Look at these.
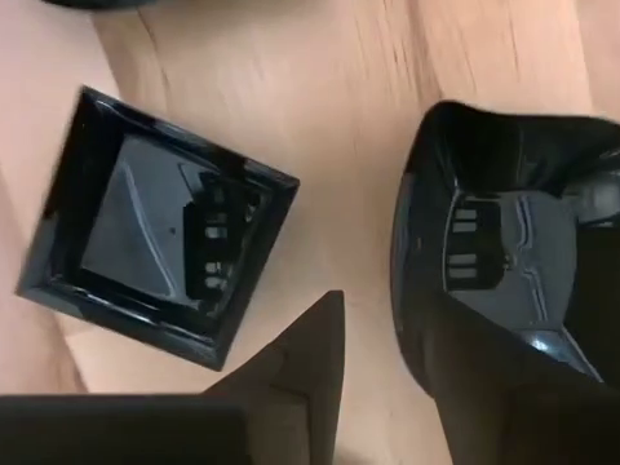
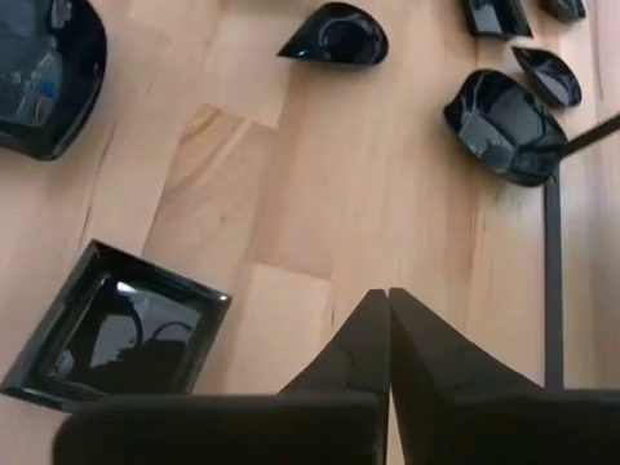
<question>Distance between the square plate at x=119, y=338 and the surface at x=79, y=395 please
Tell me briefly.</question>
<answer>roughly 2.5 cm</answer>
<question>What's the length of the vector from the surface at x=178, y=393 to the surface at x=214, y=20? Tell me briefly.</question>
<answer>Close to 20.3 cm.</answer>
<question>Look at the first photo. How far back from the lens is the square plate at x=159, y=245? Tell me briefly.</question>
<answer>That's 13.0 cm.</answer>
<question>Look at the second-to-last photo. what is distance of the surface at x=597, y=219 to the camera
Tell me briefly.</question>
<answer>It's about 11.4 cm away.</answer>
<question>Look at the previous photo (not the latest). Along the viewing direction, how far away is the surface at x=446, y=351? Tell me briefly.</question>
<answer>Estimated at 8.5 cm.</answer>
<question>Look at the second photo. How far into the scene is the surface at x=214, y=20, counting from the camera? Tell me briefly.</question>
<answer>Roughly 25.0 cm.</answer>
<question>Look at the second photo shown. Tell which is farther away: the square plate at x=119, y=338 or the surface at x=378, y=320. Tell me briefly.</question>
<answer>It would be the square plate at x=119, y=338.</answer>
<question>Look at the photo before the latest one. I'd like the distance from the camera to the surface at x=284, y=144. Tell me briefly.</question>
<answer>I'd estimate 12.9 cm.</answer>
